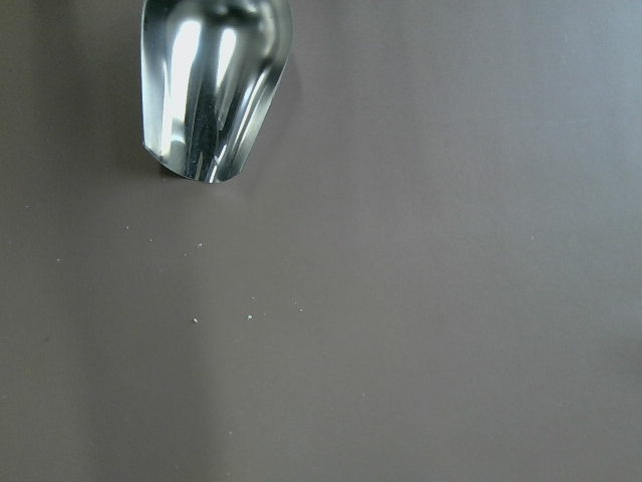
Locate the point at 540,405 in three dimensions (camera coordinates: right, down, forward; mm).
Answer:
(168, 128, 357)

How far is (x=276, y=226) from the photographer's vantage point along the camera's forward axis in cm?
34.2

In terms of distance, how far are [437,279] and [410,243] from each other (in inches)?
1.35

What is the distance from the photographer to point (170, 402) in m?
0.34

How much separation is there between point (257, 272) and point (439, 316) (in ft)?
0.46

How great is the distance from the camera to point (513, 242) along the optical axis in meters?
0.35

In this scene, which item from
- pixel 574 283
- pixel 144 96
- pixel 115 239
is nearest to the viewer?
pixel 144 96

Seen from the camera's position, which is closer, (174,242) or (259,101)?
(259,101)

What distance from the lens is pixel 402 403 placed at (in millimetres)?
351

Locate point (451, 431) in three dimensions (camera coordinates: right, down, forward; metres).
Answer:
(0.099, 0.146, 0.353)

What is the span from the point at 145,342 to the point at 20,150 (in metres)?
0.16

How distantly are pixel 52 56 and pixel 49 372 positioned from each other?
0.23 m

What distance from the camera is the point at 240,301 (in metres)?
0.34

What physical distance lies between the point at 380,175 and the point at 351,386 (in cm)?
15.9

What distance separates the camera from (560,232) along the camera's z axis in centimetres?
35.5

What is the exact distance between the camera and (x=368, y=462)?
0.35m

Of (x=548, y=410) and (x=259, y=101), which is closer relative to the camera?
(x=259, y=101)

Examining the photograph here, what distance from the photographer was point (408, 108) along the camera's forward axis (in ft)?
1.14

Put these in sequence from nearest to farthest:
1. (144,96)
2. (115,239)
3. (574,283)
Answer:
(144,96) < (115,239) < (574,283)

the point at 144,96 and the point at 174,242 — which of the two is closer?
the point at 144,96

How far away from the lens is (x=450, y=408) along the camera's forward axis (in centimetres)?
35.3

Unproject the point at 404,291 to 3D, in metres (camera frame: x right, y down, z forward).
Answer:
(0.062, 0.039, 0.349)

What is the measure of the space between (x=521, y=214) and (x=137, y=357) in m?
0.30
